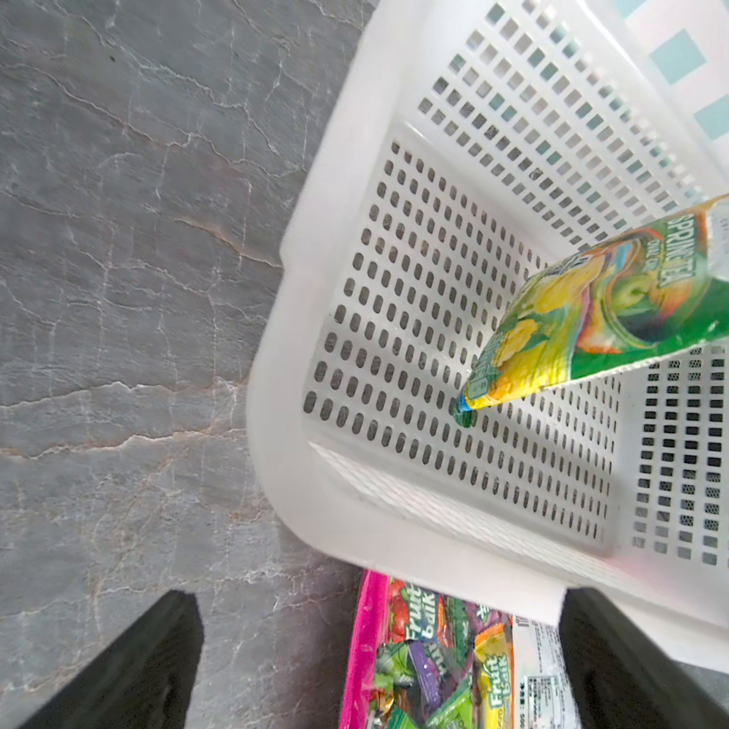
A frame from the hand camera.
Relative to the end effector, the white basket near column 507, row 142 falls on the right.
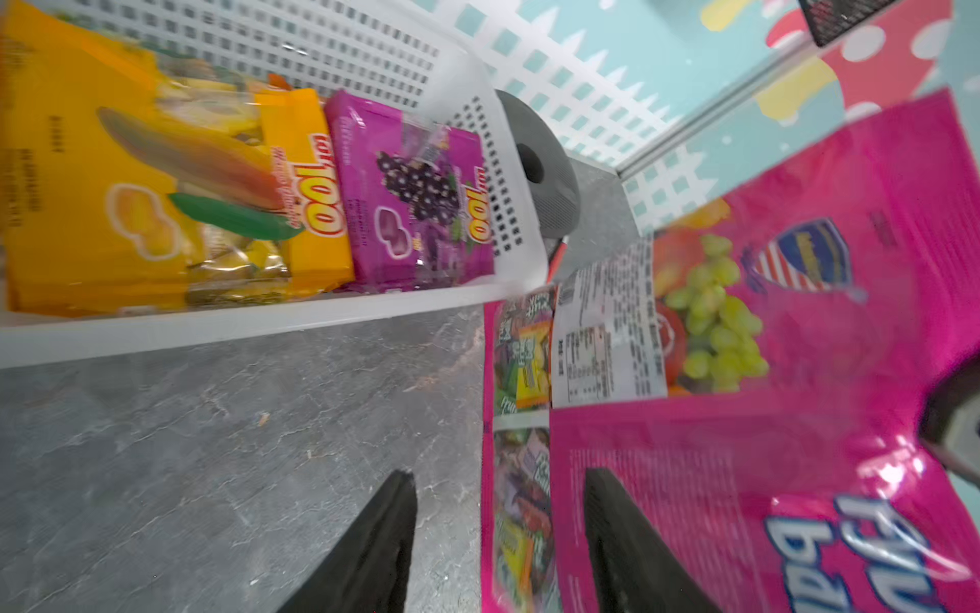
Relative to the end effector, the white perforated basket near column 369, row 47 falls on the left.
